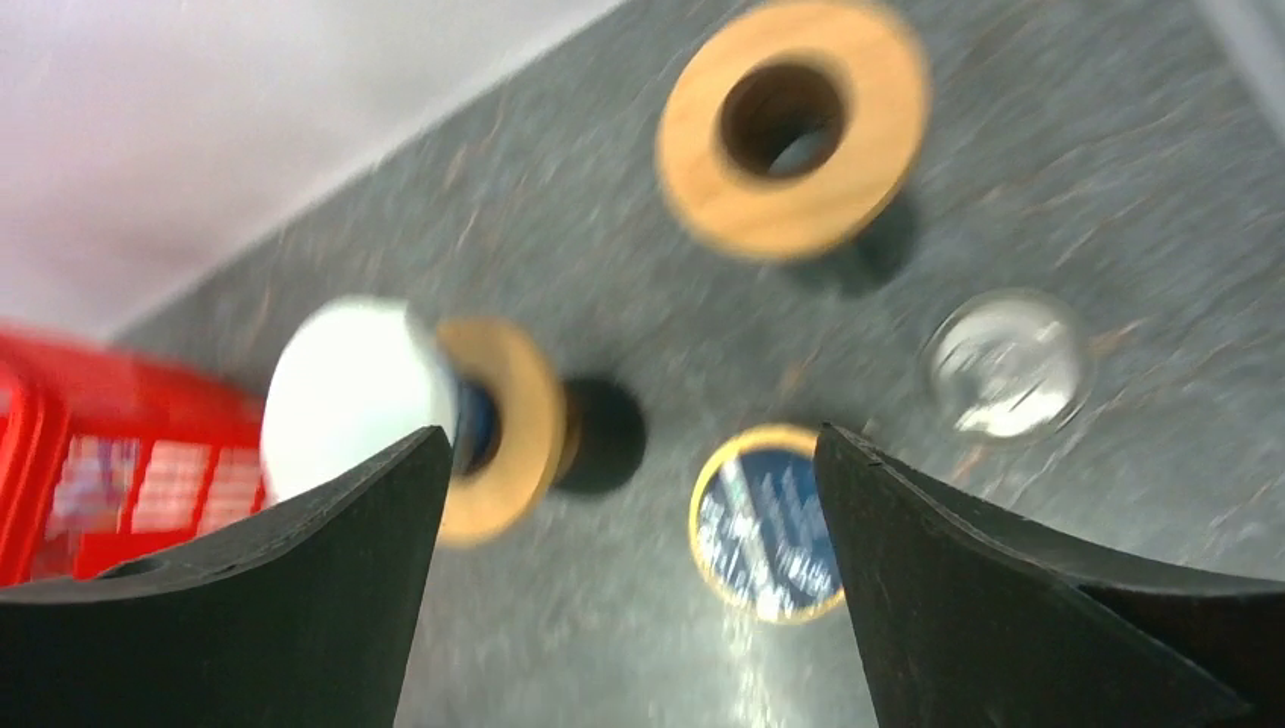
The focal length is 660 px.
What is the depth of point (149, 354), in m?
0.780
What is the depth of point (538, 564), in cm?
48.5
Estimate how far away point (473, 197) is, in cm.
56.7
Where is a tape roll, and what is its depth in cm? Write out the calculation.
Location: (800, 87)
Edge pixels: (658, 131), (923, 131)
Size in pixels = 923 - 658 = 265 px
True size ~ 12.0 cm
Distance = focal length * true size / size in pixels = 660 * 12.0 / 265 = 29.9 cm
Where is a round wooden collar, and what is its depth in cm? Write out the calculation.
Location: (493, 352)
Edge pixels: (501, 320), (503, 529)
Size in pixels = sqrt((503 - 501)**2 + (529 - 320)**2) = 209 px
True size ~ 10.8 cm
Distance = focal length * true size / size in pixels = 660 * 10.8 / 209 = 34.1 cm
